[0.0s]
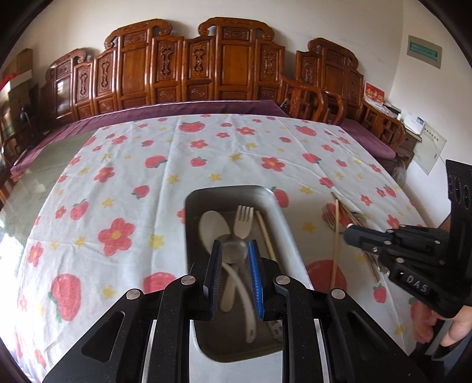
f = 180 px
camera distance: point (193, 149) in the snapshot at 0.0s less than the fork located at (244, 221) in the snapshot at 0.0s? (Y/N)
N.
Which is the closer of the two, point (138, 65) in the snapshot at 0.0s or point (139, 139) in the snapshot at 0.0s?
Point (139, 139) in the snapshot at 0.0s is closer to the camera.
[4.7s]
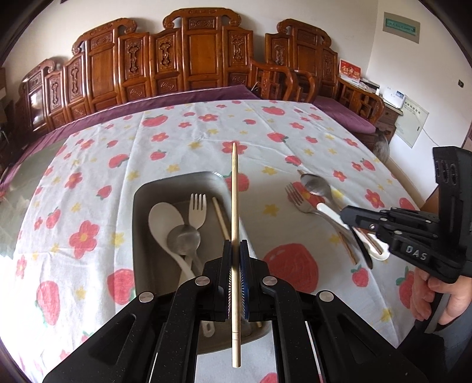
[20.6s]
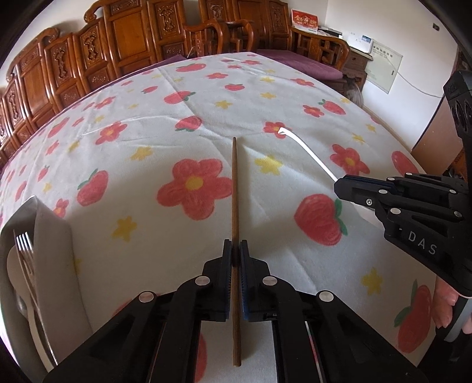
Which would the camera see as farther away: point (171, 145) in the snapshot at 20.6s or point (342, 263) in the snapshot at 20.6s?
The more distant is point (171, 145) in the snapshot at 20.6s.
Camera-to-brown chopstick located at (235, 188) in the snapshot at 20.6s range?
It's roughly 0.157 m from the lens.
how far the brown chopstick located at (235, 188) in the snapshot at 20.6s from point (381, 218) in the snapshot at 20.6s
Best guess: 0.117 m.
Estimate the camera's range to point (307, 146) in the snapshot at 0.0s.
It's roughly 0.477 m from the lens.
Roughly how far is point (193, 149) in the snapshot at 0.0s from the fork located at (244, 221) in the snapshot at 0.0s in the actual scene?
Estimated: 0.241 m.
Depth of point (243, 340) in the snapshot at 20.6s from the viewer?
0.094 m, roughly.
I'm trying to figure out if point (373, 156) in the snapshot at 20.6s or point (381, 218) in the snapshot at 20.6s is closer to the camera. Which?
Point (381, 218) in the snapshot at 20.6s is nearer.
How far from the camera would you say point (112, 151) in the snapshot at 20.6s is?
I'd say 0.187 m.
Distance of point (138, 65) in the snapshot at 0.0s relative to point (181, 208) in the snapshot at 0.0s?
1.222 m
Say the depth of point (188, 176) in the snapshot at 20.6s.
About 0.165 m.
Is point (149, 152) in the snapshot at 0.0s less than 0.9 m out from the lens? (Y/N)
Y.
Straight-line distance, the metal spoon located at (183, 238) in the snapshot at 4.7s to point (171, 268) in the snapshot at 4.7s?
Approximately 0.043 m.
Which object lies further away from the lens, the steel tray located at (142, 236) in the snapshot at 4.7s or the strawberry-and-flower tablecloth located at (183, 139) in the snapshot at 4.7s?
The strawberry-and-flower tablecloth, by depth.
